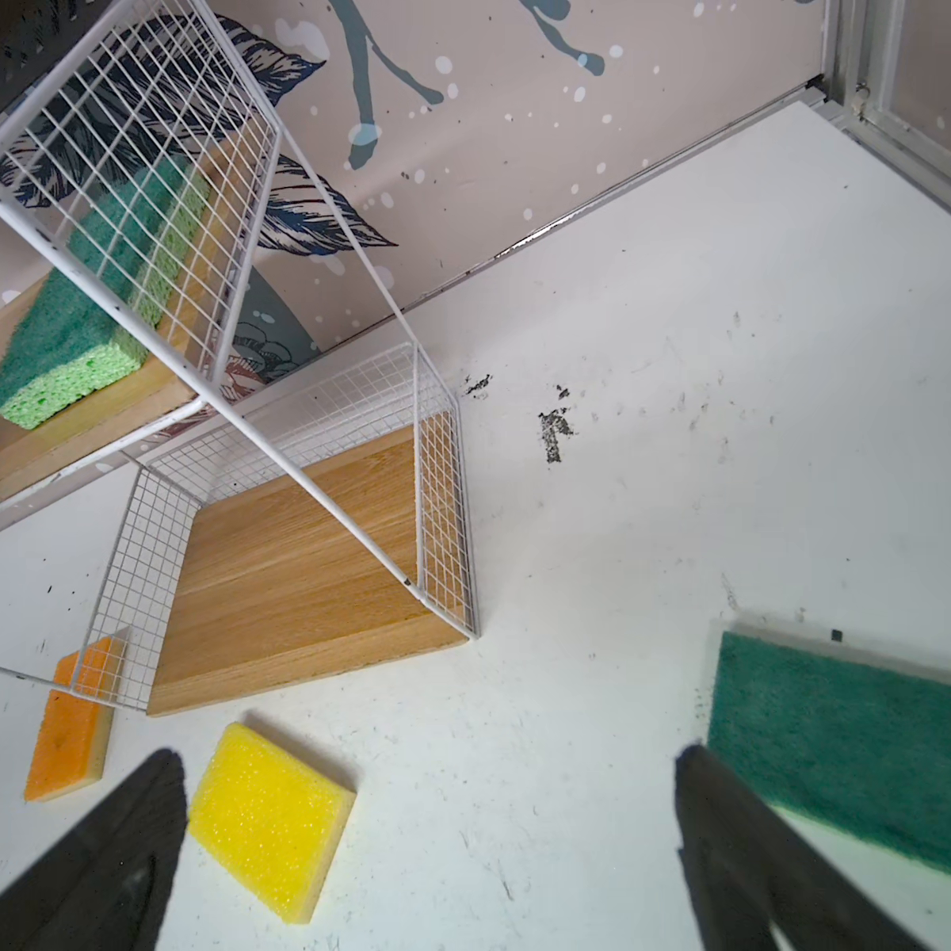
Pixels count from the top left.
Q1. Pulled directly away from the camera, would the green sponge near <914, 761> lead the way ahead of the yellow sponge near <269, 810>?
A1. no

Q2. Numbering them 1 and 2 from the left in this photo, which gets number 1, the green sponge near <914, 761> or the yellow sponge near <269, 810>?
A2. the yellow sponge

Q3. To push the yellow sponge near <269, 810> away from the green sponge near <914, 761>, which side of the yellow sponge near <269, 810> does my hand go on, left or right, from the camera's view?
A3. right

